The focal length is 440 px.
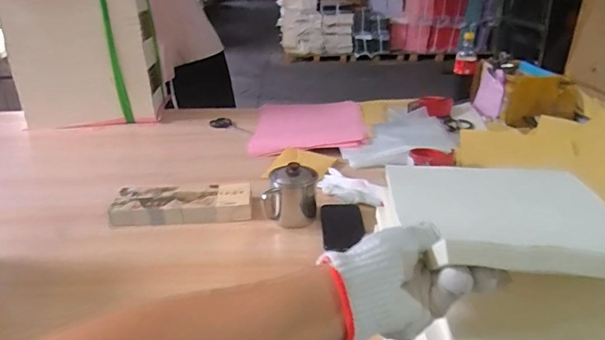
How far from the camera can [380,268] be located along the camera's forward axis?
1.019ft

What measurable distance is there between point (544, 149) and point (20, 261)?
1.120m

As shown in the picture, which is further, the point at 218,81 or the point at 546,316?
the point at 218,81

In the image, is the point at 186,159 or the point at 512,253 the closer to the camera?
the point at 512,253

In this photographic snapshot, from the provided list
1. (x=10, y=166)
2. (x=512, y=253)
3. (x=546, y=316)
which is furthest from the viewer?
(x=10, y=166)

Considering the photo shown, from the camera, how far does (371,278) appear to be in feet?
1.003

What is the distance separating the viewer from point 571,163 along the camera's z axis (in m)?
1.032

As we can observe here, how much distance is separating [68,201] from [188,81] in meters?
0.847

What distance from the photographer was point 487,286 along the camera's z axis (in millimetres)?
312

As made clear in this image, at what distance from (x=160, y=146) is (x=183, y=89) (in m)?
0.535

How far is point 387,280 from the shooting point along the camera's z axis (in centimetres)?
31.0

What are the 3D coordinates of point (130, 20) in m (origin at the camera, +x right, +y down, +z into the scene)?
(-0.491, -0.426, 1.264)

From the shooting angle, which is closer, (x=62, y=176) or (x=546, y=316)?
(x=546, y=316)

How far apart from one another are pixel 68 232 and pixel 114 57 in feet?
2.158

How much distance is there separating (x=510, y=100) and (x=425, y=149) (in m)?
0.424

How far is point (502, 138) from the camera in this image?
3.629 feet

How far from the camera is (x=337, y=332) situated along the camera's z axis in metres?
0.291

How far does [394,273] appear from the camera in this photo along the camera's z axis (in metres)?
0.315

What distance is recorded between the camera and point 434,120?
125.6cm

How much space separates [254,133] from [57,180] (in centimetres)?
51.2

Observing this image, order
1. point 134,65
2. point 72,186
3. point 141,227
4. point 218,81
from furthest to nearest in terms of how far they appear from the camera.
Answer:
point 218,81 > point 134,65 > point 72,186 > point 141,227

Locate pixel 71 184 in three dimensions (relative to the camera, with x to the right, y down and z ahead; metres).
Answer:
(-0.515, 0.032, 0.990)

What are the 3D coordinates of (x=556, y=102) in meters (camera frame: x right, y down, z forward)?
(0.723, -0.193, 1.265)
